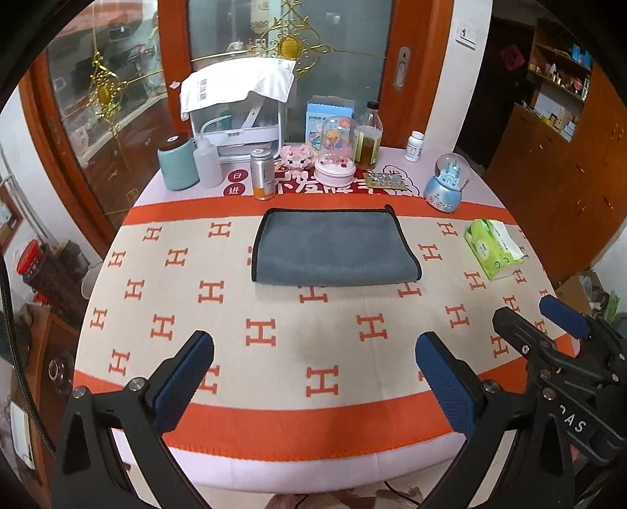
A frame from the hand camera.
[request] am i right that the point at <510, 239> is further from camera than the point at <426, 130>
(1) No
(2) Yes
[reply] 1
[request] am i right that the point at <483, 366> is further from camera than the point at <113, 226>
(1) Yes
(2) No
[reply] 2
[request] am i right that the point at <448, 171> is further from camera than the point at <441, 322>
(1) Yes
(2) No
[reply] 1
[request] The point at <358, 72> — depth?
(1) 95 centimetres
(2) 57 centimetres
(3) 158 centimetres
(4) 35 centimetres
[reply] 2
